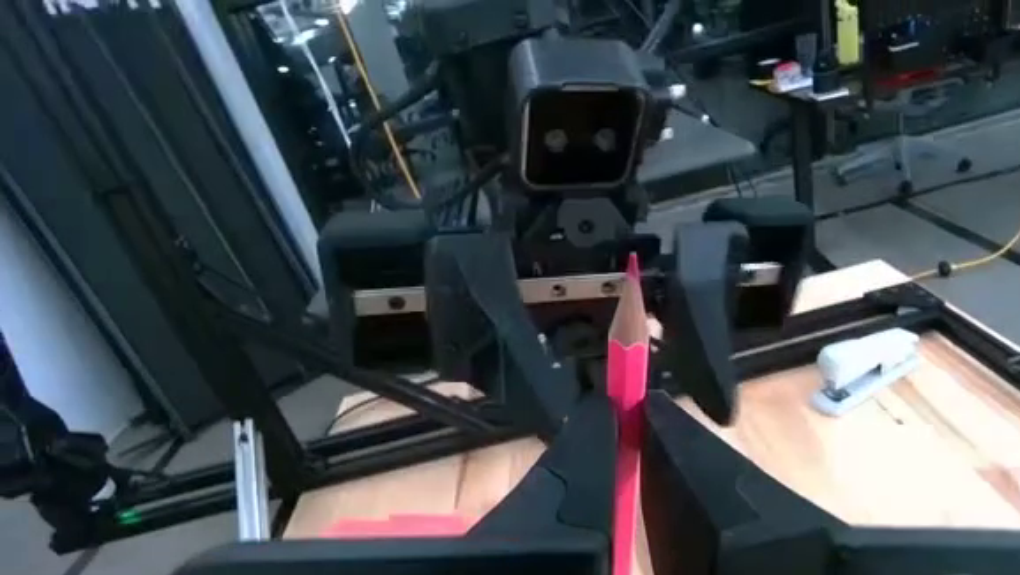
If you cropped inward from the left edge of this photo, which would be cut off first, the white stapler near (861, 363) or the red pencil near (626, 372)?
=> the red pencil
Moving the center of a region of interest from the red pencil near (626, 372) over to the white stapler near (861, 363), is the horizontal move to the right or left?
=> right
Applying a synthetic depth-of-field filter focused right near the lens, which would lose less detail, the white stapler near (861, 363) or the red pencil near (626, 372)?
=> the red pencil
